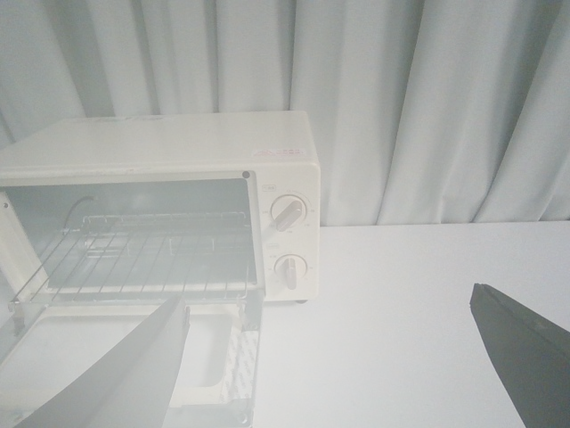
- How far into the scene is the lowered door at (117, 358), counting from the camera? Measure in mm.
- Looks like 74 mm.
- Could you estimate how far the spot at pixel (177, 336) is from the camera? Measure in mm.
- Roughly 93 mm from the viewpoint.
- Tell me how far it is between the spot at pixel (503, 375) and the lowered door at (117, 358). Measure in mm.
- About 92 mm.
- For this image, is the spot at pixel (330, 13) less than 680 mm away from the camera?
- yep
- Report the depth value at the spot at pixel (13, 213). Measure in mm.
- The depth is 381 mm.
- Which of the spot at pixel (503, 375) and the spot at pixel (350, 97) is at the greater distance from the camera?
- My answer is the spot at pixel (350, 97).
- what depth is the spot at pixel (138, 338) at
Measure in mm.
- 79 mm or so.
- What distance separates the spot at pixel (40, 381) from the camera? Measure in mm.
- I'd say 370 mm.
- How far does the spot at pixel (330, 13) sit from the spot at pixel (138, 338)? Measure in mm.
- About 455 mm, straight-line.
